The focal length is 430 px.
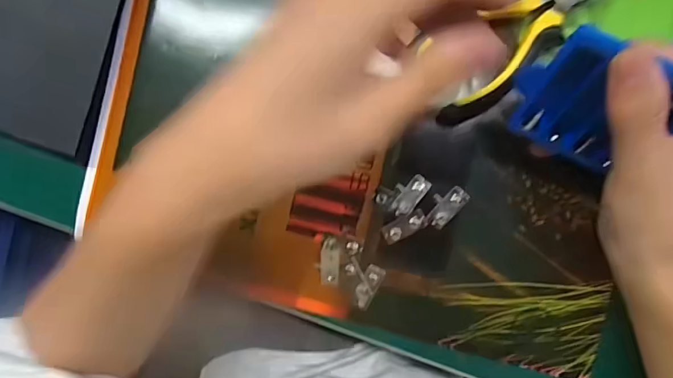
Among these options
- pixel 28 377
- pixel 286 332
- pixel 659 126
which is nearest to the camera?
pixel 659 126

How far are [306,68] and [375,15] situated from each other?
0.031 meters

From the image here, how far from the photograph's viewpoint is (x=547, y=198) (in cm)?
28.1

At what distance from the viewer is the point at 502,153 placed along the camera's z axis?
283 millimetres

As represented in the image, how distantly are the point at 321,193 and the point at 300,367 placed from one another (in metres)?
0.186

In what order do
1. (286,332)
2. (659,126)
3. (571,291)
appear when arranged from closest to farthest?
(659,126) → (571,291) → (286,332)

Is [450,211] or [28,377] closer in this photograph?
[28,377]

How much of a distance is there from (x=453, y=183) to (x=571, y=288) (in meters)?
0.102

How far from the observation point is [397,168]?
0.293 m

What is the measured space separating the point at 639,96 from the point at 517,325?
164 millimetres

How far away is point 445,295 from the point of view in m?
0.288

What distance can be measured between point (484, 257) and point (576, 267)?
0.195 ft

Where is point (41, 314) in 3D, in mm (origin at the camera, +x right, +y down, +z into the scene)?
(-152, 65, 222)

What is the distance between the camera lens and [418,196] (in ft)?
0.954

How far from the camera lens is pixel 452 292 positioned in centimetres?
28.8

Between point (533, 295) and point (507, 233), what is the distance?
0.045 metres

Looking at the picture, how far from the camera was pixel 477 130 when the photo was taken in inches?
11.18

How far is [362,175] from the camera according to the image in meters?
0.296

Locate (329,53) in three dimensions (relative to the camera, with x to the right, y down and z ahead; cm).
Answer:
(-0.3, -4.8, 15.3)

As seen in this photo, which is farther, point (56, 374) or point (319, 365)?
point (319, 365)

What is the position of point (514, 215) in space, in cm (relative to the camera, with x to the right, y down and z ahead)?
(11.7, 1.7, 28.2)

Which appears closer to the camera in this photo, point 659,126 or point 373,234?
point 659,126

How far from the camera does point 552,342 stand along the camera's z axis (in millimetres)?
281
